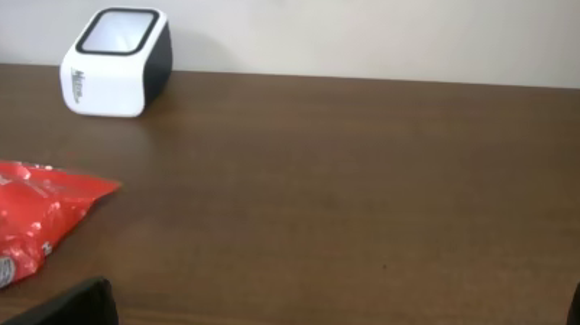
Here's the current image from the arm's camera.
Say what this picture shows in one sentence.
A brown tabletop holds a white and black device with a square window near the wall and a shiny red packet at the left edge.
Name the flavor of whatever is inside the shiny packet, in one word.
Unknown
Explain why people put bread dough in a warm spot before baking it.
Warmth helps the yeast make gas, so the dough rises faster.
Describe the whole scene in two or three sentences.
A mostly empty dark brown surface stretches out in front of a pale wall. At the back left sits a white and black device with a rounded square window, and a crinkly red packet is partly in view at the left edge. Dark parts, probably the gripper's fingers, show at the bottom left and right edge.
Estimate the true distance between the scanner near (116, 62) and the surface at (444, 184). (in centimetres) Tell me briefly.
Measured in 3D, the distance from the scanner near (116, 62) to the surface at (444, 184) is 35.5 cm.
